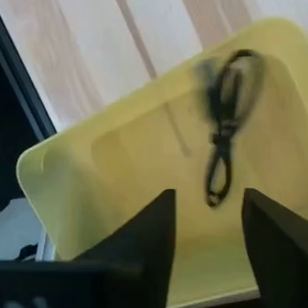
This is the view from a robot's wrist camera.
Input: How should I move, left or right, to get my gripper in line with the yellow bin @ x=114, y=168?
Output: Left.
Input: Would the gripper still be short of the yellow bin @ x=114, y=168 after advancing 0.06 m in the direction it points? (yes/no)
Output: Yes.
